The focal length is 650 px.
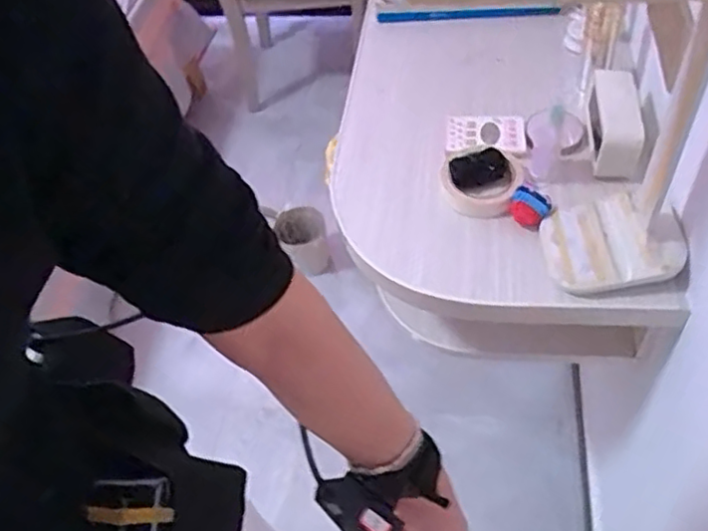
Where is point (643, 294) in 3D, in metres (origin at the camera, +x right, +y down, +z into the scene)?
(0.297, 0.030, 0.623)

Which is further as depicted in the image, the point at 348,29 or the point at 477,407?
the point at 348,29

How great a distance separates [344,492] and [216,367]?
35.40 inches

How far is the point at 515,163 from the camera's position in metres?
0.744

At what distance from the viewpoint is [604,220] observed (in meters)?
0.659

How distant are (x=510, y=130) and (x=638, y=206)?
0.202 metres

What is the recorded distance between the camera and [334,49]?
199.4cm

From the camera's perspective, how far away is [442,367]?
1.364 metres

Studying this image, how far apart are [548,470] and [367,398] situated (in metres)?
0.904

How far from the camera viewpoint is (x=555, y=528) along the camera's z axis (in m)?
1.155

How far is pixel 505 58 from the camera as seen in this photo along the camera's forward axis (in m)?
0.885

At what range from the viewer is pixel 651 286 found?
620mm

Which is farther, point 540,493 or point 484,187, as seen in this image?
point 540,493

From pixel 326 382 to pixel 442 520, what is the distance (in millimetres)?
195

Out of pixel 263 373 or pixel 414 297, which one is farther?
pixel 414 297

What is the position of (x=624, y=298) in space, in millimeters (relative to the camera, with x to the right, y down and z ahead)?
(277, 34, 625)

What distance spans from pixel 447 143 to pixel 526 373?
0.654 metres

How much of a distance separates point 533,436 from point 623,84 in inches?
30.20

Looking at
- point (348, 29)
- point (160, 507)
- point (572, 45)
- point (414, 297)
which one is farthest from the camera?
point (348, 29)

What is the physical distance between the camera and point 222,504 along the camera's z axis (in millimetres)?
509

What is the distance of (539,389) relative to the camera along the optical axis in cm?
126.8

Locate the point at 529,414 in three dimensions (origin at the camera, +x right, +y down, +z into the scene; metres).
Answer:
(0.356, 0.298, 1.267)

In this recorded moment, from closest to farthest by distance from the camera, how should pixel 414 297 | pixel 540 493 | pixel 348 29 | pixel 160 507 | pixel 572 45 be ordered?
pixel 160 507, pixel 414 297, pixel 572 45, pixel 540 493, pixel 348 29
